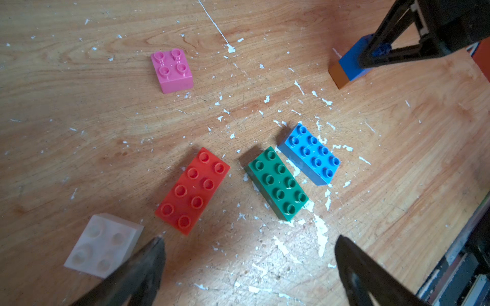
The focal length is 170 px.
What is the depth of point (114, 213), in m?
0.14
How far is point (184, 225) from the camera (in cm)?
13.8
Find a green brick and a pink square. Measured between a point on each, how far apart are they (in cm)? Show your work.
Green brick: pixel (271, 176), depth ≈ 16.6 cm
Pink square: pixel (172, 69), depth ≈ 17.1 cm
Offset across the image ≈ 13.9 cm
Depth offset = 17.1 - 16.6 = 0.5 cm
Distance = √(offset across the image² + depth offset²) = √(13.9² + 0.5²) = 13.9 cm
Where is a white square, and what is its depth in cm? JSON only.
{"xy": [106, 243], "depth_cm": 12.2}
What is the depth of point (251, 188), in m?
0.18
